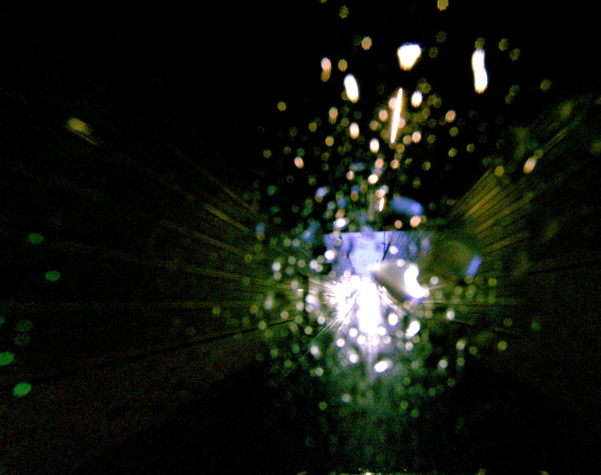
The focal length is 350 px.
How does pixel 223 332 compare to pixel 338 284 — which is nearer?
pixel 223 332

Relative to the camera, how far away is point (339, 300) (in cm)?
2908

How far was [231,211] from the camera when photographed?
697 cm

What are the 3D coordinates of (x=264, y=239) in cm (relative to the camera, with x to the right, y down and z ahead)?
(-83, 6, 874)

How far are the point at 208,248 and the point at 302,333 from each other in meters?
7.90

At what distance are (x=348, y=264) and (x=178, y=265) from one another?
1513 inches

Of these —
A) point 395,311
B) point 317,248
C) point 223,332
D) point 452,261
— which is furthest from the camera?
point 395,311

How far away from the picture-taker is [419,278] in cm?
1505

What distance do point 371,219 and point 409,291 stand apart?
559 cm

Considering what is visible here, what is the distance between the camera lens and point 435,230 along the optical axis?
11.6 m

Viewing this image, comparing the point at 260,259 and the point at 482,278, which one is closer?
the point at 482,278

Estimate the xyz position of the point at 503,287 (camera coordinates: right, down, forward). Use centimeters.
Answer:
(340, 79, 534)

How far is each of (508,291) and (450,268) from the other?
4082 mm

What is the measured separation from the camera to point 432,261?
1207cm

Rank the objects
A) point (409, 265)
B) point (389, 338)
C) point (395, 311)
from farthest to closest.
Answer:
point (395, 311), point (409, 265), point (389, 338)

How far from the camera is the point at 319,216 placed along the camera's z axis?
51.5ft

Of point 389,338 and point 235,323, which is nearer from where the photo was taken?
point 235,323

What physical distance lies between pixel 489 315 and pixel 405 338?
499 centimetres

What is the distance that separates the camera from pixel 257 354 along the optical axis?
7824mm

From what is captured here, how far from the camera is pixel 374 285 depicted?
57.0 metres

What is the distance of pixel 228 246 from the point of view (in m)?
6.69

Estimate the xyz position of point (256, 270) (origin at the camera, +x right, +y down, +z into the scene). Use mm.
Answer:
(-965, 742, 8120)

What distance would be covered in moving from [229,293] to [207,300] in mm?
898
